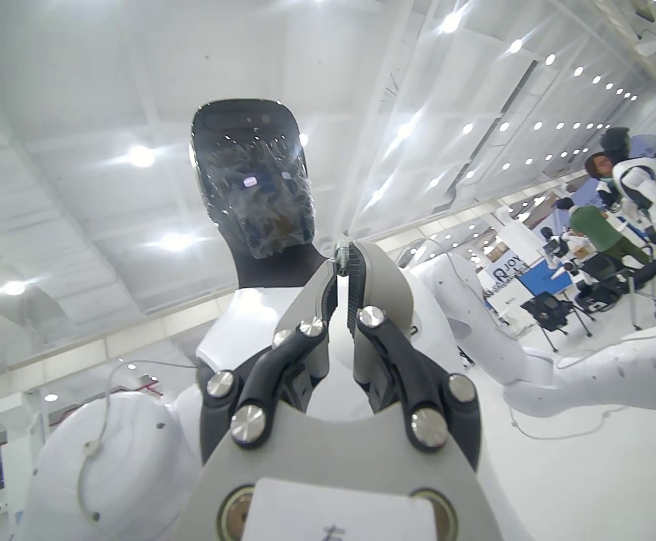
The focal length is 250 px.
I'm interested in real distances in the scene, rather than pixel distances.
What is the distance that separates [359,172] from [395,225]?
178.2 cm

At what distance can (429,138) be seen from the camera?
3.987m

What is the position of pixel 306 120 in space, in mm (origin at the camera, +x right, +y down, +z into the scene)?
(-353, -1657, 2948)

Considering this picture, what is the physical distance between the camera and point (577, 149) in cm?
608.9

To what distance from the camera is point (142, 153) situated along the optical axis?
2.412 m

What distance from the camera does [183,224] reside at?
313.3cm

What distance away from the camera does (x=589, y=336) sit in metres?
2.549

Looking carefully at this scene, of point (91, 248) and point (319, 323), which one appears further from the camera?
point (91, 248)

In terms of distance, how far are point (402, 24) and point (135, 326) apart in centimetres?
533.6

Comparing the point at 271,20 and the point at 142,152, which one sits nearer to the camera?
the point at 271,20

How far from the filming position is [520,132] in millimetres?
4810

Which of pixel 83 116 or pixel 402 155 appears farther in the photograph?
pixel 402 155

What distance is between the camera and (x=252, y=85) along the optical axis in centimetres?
245.9

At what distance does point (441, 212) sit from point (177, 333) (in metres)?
5.645

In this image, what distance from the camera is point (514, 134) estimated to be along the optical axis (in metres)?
4.780

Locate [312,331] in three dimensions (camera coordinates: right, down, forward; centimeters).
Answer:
(-0.8, 2.6, 8.5)

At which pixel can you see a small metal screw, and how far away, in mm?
[340,252], 126 mm

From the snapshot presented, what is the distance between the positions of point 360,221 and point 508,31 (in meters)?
3.448
